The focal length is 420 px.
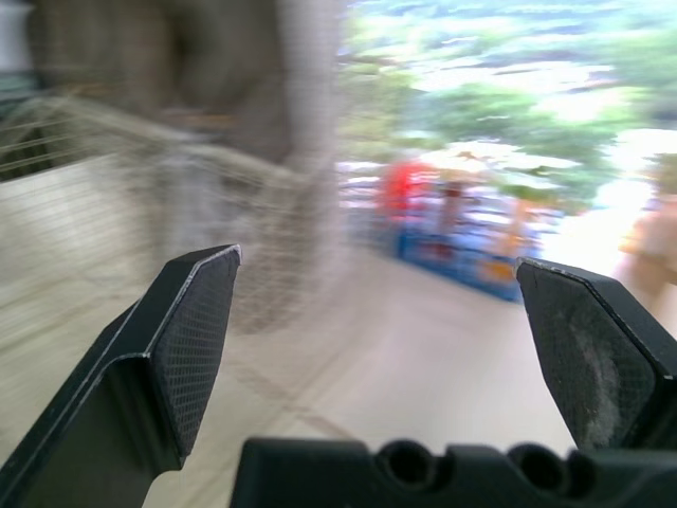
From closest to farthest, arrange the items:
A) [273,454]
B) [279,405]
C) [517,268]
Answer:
1. [273,454]
2. [517,268]
3. [279,405]

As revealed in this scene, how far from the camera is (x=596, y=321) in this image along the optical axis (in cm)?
7.0

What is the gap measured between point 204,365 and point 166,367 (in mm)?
16

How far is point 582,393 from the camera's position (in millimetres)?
73

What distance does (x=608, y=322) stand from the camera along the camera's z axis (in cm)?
6.8

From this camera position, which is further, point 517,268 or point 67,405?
point 517,268

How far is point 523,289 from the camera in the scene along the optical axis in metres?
0.10

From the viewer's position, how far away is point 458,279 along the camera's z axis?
1.249 ft

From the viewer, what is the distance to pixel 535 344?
90 millimetres

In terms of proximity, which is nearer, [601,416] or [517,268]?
[601,416]

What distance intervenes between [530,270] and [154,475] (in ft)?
0.28

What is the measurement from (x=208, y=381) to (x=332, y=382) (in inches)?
8.56

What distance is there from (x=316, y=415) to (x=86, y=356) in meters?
0.23

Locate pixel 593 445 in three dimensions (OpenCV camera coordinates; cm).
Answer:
(4.4, 3.2, 6.9)

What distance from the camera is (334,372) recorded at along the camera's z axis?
0.970 feet

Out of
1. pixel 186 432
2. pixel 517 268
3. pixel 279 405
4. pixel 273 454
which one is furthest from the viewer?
pixel 279 405

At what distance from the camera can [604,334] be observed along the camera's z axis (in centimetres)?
6.8

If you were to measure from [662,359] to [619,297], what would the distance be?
0.048 feet

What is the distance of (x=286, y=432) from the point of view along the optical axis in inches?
10.35

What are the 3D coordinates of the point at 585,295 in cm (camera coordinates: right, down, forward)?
(4.5, 0.8, 7.4)

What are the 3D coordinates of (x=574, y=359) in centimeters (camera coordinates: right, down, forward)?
(4.4, 1.9, 7.6)

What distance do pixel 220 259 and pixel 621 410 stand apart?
0.08 meters

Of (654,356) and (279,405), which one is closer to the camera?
(654,356)
